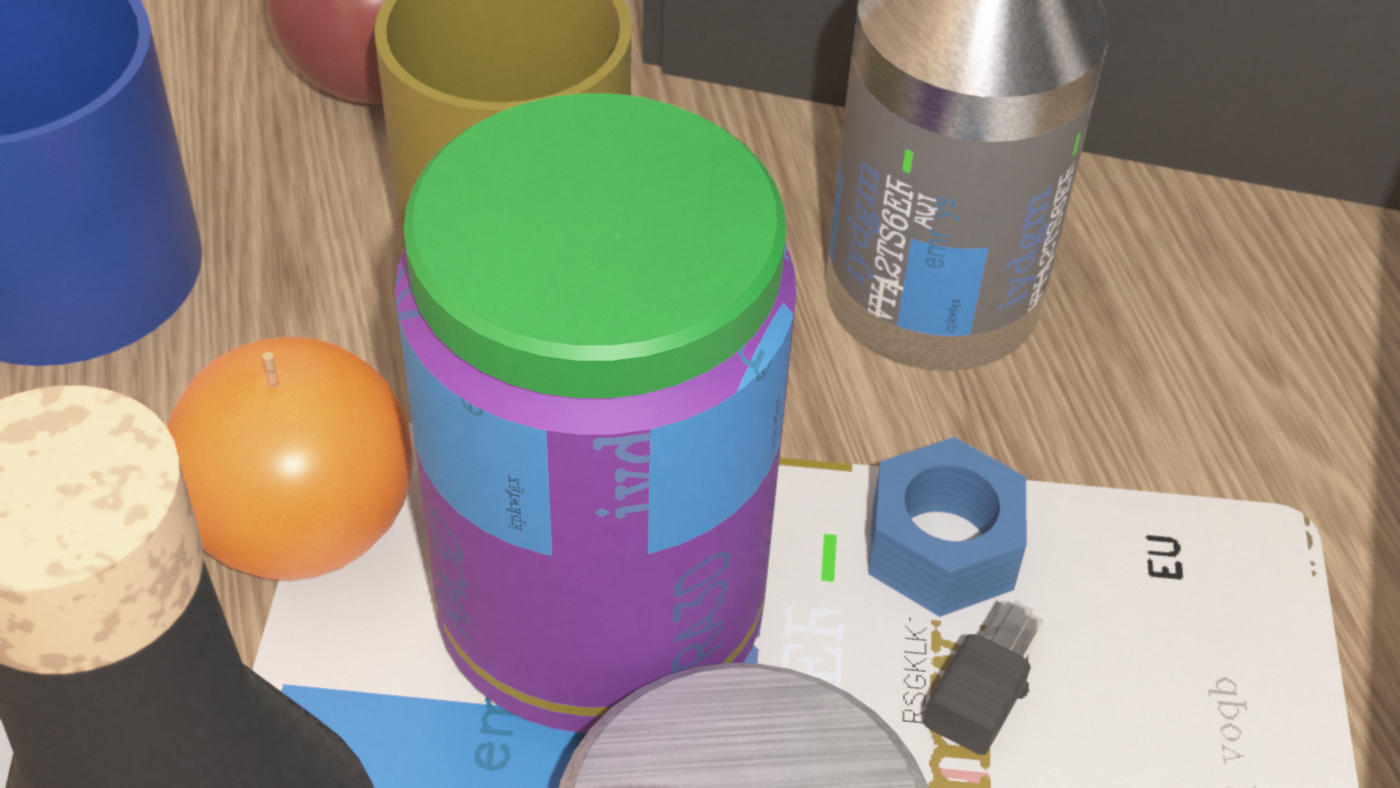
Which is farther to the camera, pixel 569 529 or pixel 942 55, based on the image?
pixel 942 55

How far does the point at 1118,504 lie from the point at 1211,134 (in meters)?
0.143

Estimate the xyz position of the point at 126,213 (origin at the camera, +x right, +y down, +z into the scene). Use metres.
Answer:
(-0.156, -0.049, 0.510)

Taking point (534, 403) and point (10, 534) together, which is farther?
point (534, 403)

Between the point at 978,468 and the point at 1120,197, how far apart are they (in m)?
0.143

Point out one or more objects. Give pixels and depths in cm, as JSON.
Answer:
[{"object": "jar", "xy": [595, 396], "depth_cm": 36.5}]

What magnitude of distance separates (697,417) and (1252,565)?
0.200m

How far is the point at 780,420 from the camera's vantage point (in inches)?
16.25

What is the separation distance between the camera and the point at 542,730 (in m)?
0.461

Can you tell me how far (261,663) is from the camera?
1.546 feet

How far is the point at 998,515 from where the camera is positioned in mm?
486

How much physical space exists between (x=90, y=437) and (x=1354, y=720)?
35.2cm

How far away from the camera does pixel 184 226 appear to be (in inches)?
21.31

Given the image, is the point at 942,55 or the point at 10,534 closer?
the point at 10,534

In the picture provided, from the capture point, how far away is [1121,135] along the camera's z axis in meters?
0.599

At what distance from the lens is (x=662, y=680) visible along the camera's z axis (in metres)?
0.434

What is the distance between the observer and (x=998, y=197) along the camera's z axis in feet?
1.614

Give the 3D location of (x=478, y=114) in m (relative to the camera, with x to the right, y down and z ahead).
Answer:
(-0.056, -0.071, 0.476)
